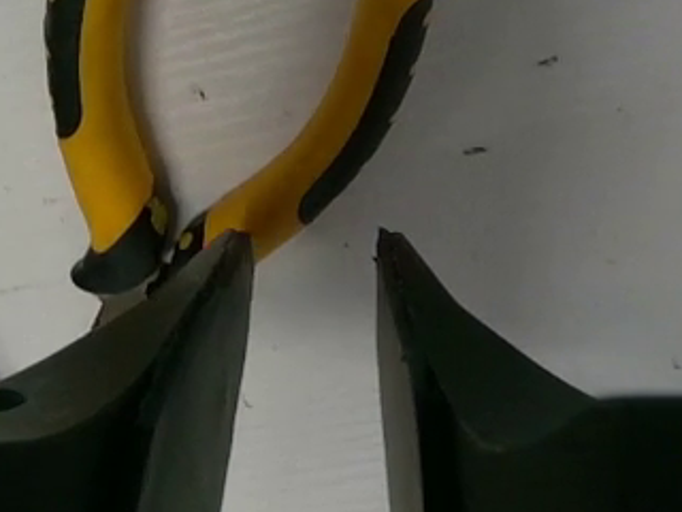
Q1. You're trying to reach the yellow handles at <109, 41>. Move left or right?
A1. left

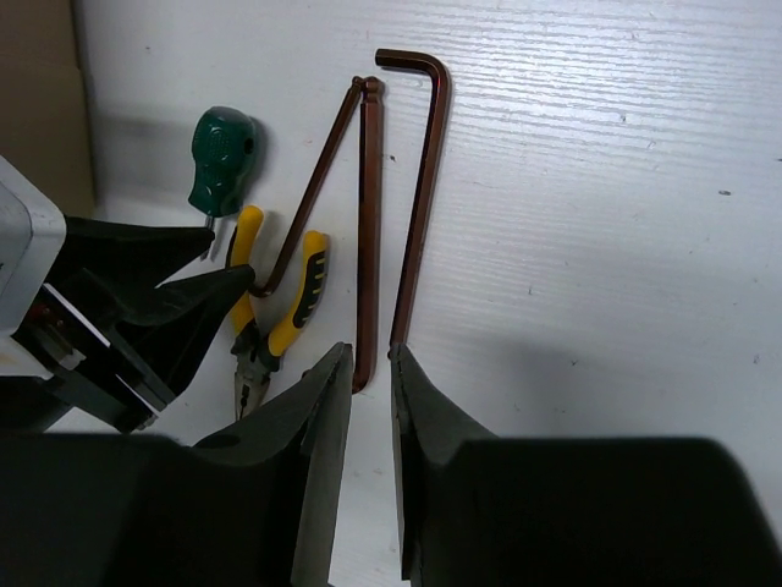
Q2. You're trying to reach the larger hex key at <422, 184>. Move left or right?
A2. right

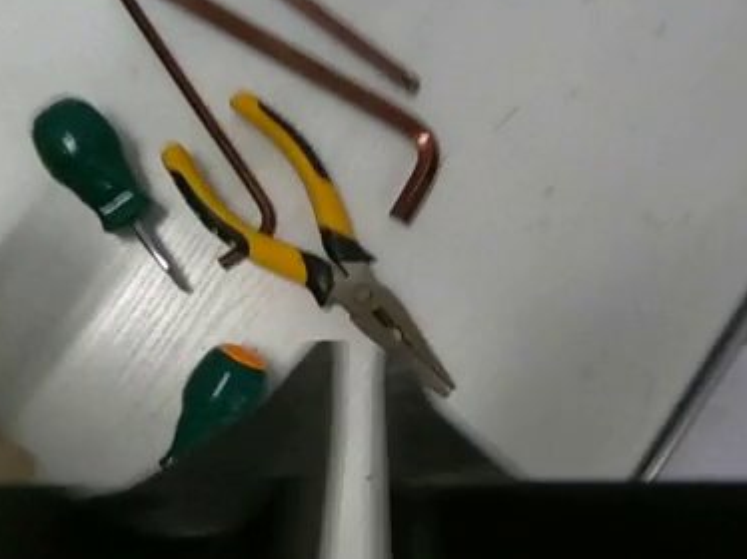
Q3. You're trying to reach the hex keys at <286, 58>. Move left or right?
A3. left

